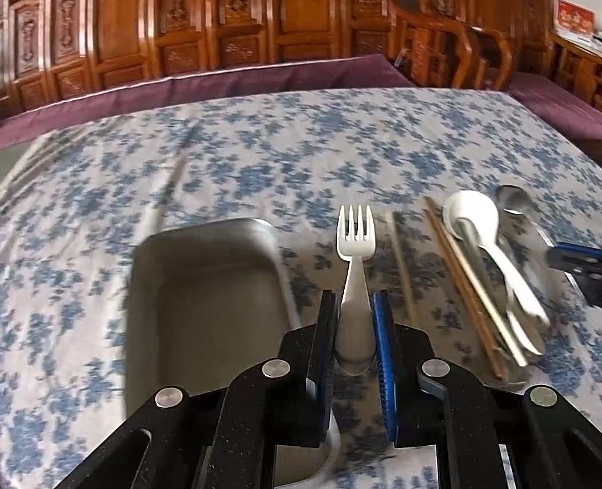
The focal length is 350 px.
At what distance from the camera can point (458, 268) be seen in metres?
0.301

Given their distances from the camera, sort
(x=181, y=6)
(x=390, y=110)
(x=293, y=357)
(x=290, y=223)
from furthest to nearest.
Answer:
1. (x=181, y=6)
2. (x=390, y=110)
3. (x=290, y=223)
4. (x=293, y=357)

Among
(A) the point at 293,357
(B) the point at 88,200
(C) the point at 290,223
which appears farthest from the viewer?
(B) the point at 88,200

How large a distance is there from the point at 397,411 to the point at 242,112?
0.574m

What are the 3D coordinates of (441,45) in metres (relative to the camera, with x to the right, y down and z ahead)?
(0.372, -0.545, 0.790)

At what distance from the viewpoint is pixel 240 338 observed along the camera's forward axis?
0.270 m

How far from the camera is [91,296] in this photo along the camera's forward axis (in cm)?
30.0

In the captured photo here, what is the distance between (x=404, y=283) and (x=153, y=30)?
123.6cm

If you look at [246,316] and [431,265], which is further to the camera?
[431,265]

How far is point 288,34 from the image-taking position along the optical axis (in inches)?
42.67

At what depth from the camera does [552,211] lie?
0.360 meters

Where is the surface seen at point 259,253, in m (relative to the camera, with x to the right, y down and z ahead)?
(-0.037, 0.008, 0.309)

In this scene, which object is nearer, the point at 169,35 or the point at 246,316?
the point at 246,316

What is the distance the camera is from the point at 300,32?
1084 millimetres

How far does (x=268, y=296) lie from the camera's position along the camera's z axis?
11.71 inches

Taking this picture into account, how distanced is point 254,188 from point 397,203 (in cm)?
16.7

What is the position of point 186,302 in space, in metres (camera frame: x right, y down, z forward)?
(-0.101, 0.052, 0.293)

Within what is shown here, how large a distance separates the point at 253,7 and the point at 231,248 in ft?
3.601

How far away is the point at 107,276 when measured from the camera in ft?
1.042

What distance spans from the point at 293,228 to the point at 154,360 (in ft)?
0.619

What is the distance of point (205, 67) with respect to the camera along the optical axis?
111.3 cm

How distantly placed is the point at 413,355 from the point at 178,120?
1.914ft

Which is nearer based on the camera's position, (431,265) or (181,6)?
(431,265)
